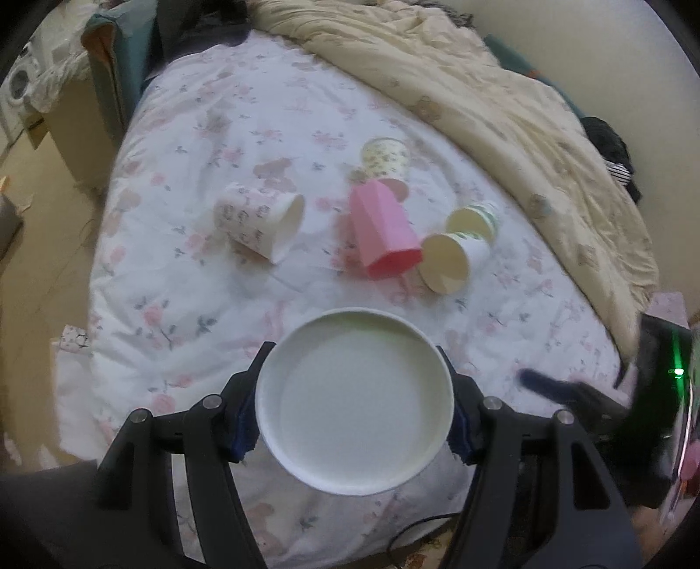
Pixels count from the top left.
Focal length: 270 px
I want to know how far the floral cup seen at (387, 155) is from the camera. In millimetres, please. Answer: approximately 311 mm
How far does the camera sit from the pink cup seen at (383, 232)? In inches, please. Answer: approximately 10.2 in
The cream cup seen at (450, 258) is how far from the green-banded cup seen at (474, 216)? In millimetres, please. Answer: approximately 83 mm
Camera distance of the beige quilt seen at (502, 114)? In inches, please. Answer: approximately 20.1 in
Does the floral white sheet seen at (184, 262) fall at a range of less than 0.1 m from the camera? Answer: nope
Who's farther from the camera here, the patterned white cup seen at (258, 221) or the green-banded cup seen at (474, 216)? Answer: the green-banded cup
